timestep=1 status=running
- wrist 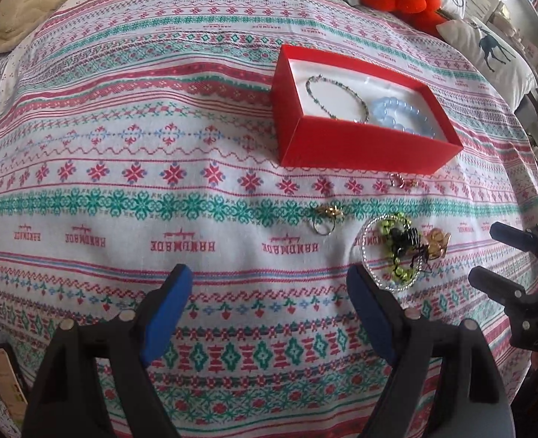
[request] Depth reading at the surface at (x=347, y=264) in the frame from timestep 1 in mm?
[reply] I'd say 155 millimeters.
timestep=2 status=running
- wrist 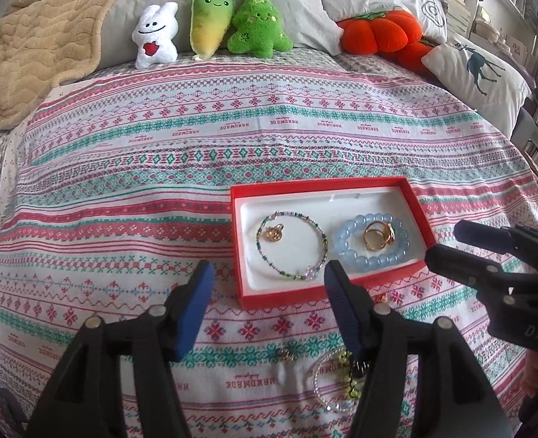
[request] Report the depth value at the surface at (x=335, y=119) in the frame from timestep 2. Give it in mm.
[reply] Looks like 331 millimeters.
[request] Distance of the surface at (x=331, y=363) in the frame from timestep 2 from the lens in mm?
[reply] The camera is 163 millimeters from the surface at (x=331, y=363) in the frame from timestep 2.
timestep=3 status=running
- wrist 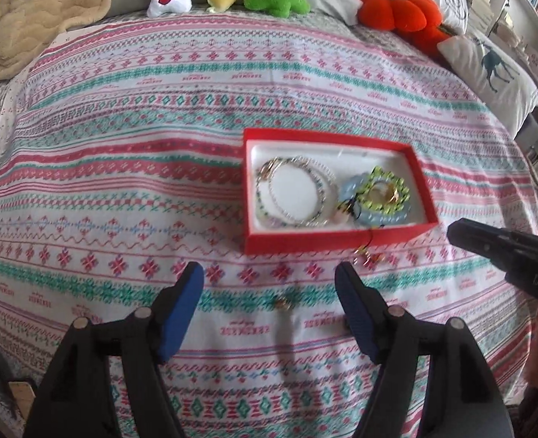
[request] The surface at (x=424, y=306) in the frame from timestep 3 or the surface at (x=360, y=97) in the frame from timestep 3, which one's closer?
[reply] Closer: the surface at (x=424, y=306) in the frame from timestep 3
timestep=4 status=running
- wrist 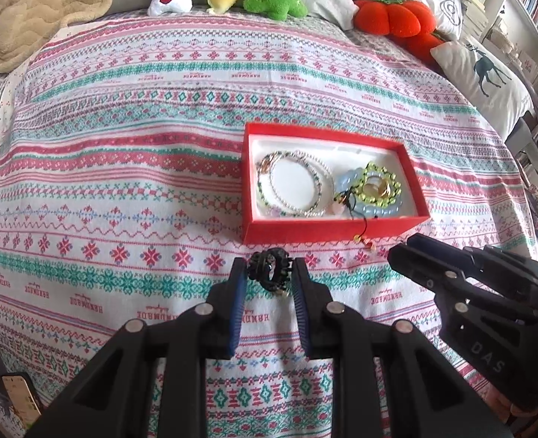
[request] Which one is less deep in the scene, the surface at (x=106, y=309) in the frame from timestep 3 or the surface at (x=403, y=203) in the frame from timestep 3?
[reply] That would be the surface at (x=106, y=309) in the frame from timestep 3.
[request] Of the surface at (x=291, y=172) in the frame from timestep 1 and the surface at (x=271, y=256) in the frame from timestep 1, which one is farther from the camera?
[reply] The surface at (x=291, y=172) in the frame from timestep 1 is the farther one.
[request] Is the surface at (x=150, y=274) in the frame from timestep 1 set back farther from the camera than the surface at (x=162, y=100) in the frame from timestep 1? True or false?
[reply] false
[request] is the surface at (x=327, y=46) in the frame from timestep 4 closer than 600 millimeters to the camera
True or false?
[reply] true
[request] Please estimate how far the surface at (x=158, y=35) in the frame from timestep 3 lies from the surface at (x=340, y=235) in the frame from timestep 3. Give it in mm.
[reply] They're about 405 millimeters apart.
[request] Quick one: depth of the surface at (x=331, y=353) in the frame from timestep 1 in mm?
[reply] About 124 millimeters from the camera.
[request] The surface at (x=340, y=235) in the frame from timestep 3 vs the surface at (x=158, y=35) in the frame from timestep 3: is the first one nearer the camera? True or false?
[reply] true
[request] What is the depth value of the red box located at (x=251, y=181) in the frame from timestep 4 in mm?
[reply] 183 millimeters or so.
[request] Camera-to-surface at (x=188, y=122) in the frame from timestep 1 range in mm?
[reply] Roughly 155 millimeters from the viewpoint.
